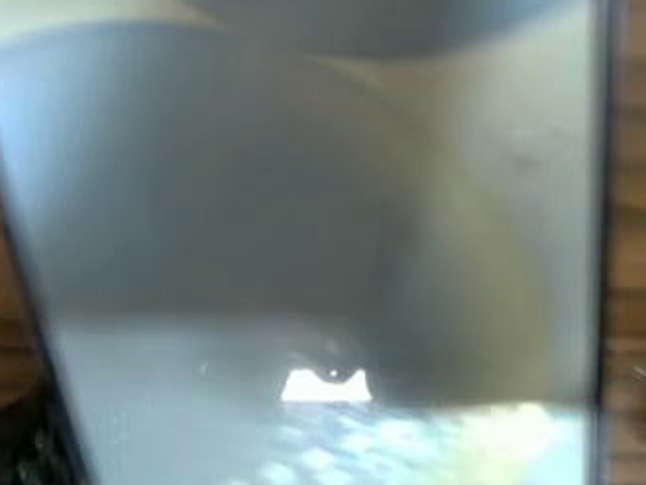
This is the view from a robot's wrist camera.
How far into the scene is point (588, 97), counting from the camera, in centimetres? Approximately 7.6 cm.
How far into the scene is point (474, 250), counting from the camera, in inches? Approximately 3.3 in.
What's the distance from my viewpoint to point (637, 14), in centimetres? Approximately 7.5 cm.
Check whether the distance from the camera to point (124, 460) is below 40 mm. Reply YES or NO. NO.
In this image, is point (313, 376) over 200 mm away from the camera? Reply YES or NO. NO.
